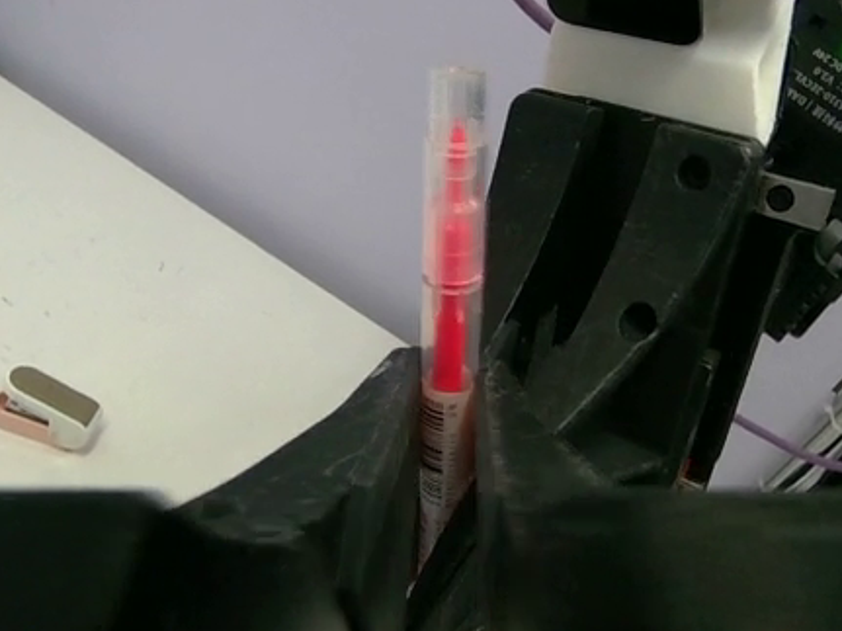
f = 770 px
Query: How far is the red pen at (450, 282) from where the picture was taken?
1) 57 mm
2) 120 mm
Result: 2
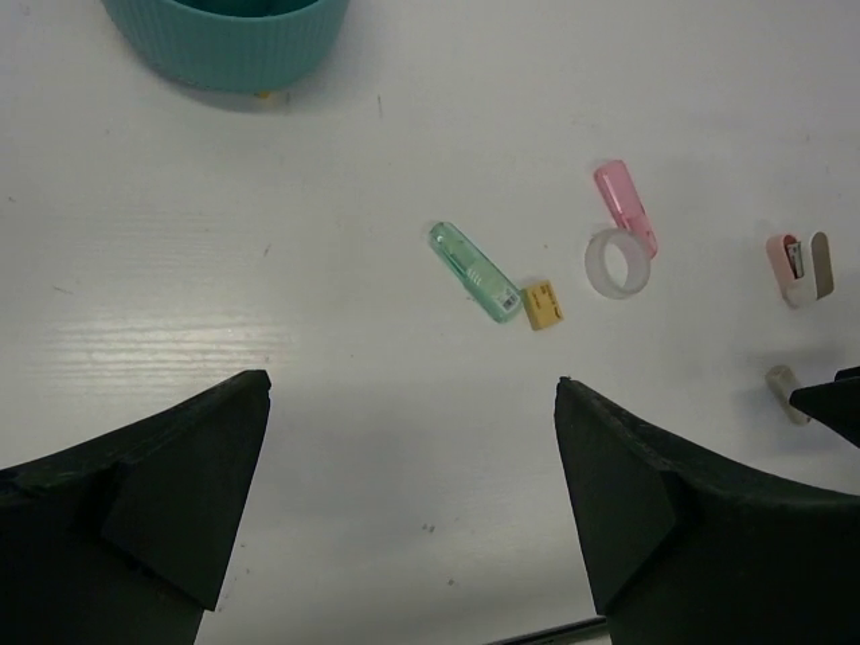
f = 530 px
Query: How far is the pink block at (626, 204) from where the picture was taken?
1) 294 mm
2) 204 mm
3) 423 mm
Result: 3
